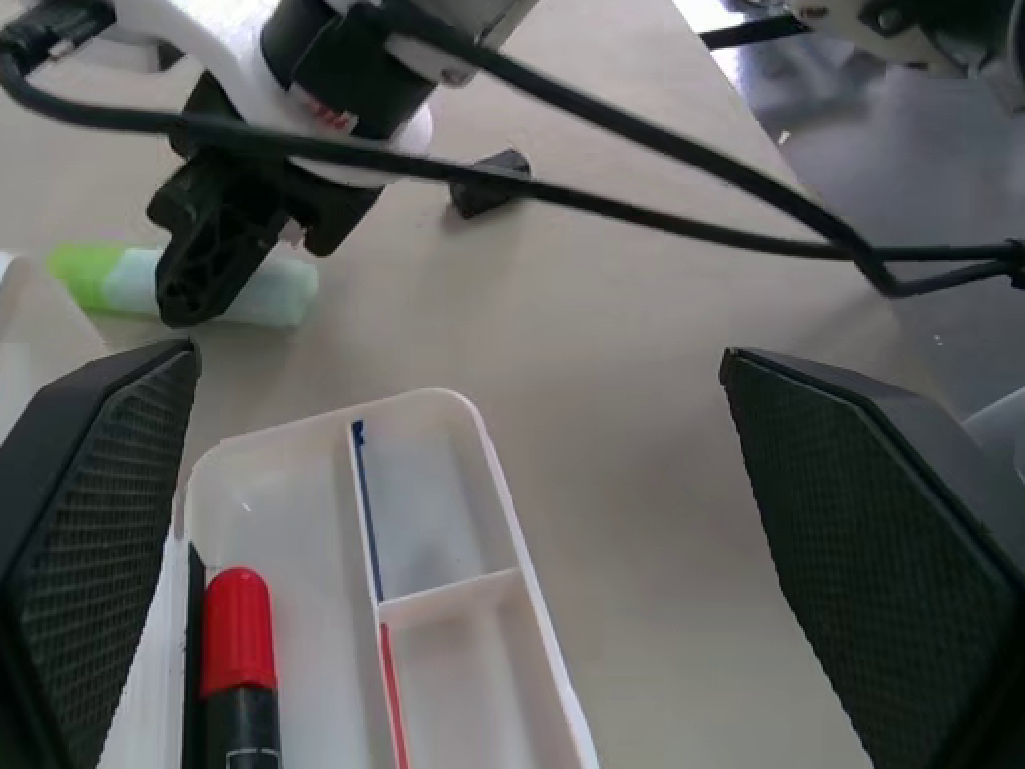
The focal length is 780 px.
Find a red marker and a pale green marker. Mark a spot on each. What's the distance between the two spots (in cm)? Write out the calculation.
Red marker: at (240, 702), depth ≈ 17.8 cm
Pale green marker: at (108, 280), depth ≈ 28.9 cm
Offset in the image plane ≈ 12.6 cm
Depth offset = 28.9 - 17.8 = 11.1 cm
Distance = sqrt(offset in the image plane^2 + depth offset^2) = sqrt(12.6^2 + 11.1^2) = 16.8 cm
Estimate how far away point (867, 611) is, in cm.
7.1
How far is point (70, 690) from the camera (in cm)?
6.4
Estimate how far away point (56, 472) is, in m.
0.065
